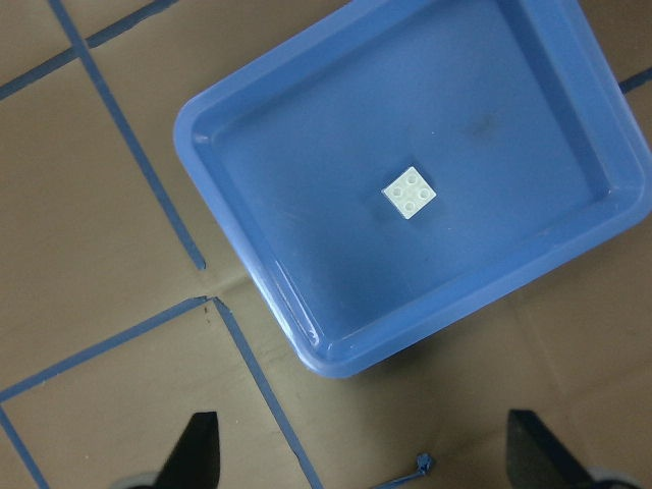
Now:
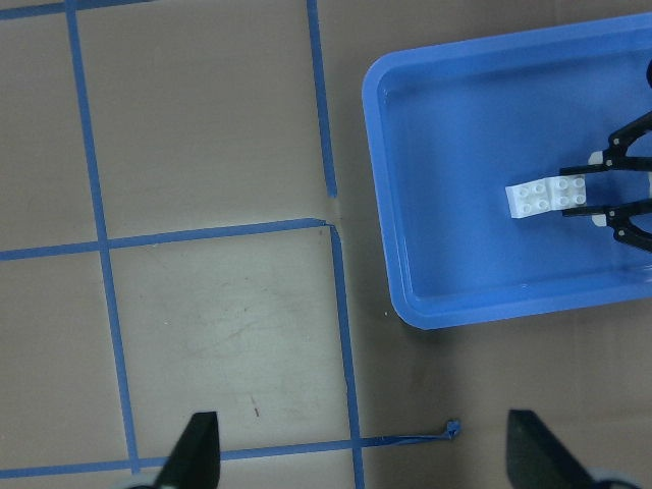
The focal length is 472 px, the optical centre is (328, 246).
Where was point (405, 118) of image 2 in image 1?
[245, 157]
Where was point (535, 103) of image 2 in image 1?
[378, 87]
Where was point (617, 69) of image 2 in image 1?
[455, 14]
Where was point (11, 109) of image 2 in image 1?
out of view
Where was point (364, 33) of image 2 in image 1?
[164, 83]
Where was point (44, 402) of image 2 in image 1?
out of view
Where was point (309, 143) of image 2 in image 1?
[155, 221]
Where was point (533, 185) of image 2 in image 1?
[404, 179]
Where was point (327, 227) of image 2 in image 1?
[210, 302]
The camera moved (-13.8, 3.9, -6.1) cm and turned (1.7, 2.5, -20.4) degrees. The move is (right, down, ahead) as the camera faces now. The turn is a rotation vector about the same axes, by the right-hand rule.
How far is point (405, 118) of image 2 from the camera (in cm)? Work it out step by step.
Same point in image 1: (245, 157)
Lens distortion: small
Without the rotation = (245, 157) rotated by (-1.7, -2.5, 20.4) degrees = (259, 144)
Disparity in x = 259 - 405 = -146 px
Pixels from centre = 259 - 328 = -69 px
Depth = (focal length * move right - pixels from centre * move ahead) / disparity = (472 * (-13.8) - (-69) * (-6.1)) / (-146) = (-6513.6 - 420.9) / (-146) = -6934.5 / (-146) = 47.5 cm
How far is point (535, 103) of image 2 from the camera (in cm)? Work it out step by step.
Same point in image 1: (378, 87)
Lens distortion: small
Without the rotation = (378, 87) rotated by (-1.7, -2.5, 20.4) degrees = (406, 126)
Disparity in x = 406 - 535 = -129 px
Pixels from centre = 406 - 328 = 78 px
Depth = (focal length * move right - pixels from centre * move ahead) / disparity = (472 * (-13.8) - 78 * (-6.1)) / (-129) = (-6513.6 - (-475.8)) / (-129) = -6037.8 / (-129) = 46.8 cm
